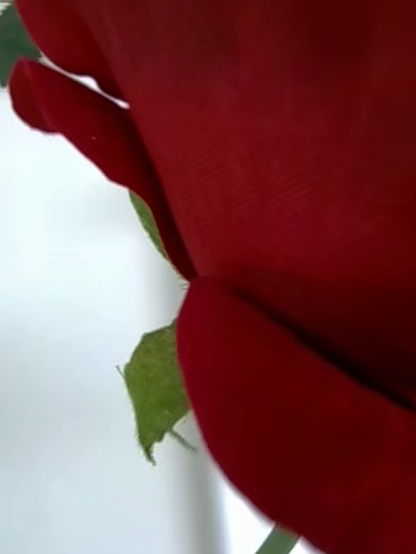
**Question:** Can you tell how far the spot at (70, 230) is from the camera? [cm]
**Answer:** ~31 centimeters

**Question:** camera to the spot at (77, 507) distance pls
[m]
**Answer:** ~0.32 meters

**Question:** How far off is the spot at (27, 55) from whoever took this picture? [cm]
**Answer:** ~29 centimeters

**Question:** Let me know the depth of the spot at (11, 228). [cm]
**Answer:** ~31 centimeters

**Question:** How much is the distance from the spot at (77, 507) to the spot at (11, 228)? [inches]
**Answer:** ~7 inches

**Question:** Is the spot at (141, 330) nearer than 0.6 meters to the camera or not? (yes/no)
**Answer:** Yes

